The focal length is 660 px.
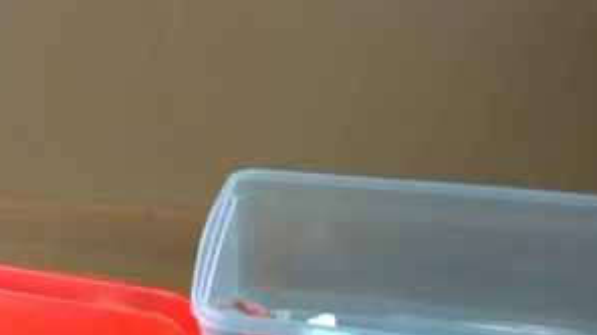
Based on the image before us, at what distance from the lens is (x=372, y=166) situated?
0.62 metres

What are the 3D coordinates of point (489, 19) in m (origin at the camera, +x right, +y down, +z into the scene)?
(0.147, -0.117, 0.575)

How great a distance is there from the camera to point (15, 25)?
1.853ft

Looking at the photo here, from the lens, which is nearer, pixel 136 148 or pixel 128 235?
pixel 128 235

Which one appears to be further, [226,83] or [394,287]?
[226,83]

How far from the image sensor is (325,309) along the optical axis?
46.8cm

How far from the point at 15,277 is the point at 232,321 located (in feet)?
0.83

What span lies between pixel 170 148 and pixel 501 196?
0.30 m

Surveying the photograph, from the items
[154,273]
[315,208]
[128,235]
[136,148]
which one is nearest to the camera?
[315,208]

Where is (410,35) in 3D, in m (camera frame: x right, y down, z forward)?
(0.088, -0.107, 0.579)

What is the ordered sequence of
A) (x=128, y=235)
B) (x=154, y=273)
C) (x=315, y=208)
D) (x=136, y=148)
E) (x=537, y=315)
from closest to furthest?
(x=315, y=208) → (x=537, y=315) → (x=154, y=273) → (x=128, y=235) → (x=136, y=148)

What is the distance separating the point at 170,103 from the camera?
593 mm

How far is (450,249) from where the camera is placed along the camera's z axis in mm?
449

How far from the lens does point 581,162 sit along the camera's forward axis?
618 mm

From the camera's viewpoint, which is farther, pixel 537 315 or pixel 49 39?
pixel 49 39

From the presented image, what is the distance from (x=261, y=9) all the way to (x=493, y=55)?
193 mm

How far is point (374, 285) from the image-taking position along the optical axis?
465mm

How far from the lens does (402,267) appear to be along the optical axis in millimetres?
458

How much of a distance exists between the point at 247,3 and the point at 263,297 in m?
0.25

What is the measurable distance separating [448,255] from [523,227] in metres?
0.05

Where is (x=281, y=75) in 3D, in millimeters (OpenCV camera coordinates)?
(-18, -79, 587)

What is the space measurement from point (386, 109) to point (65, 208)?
30.7 cm

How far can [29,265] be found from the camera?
49.6 cm
